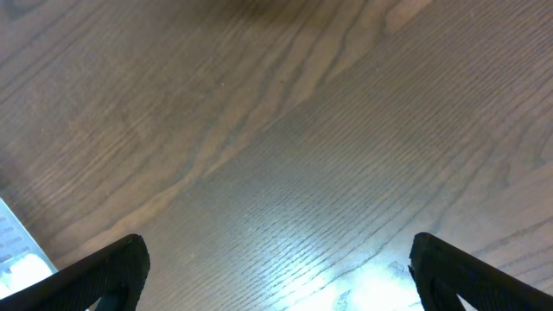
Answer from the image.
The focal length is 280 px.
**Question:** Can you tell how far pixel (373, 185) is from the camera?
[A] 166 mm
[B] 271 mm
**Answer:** B

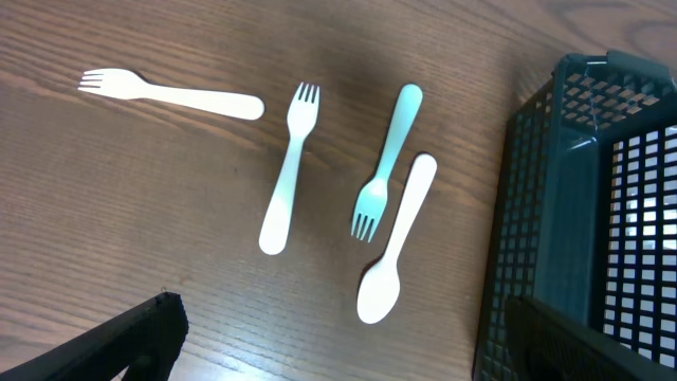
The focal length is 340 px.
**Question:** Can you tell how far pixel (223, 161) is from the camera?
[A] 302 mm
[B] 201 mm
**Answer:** A

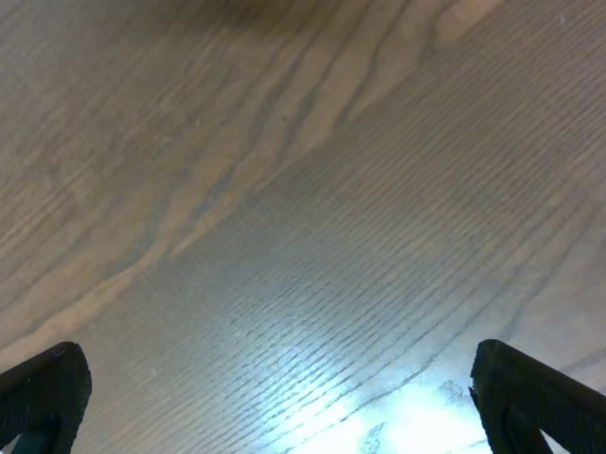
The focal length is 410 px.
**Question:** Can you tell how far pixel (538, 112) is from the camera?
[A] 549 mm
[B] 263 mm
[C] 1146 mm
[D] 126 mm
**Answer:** B

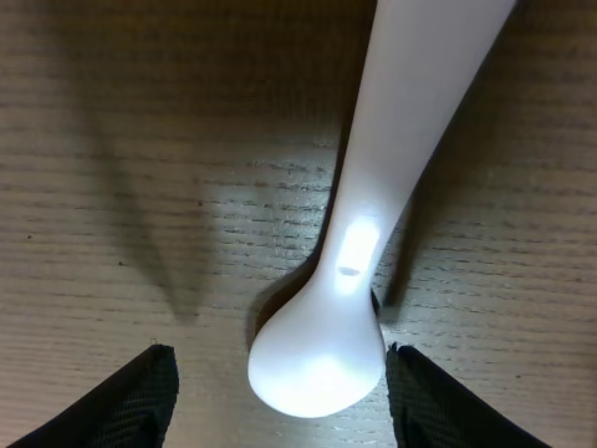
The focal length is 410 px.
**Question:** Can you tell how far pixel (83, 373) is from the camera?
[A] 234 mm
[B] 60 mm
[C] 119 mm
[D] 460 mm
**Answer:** C

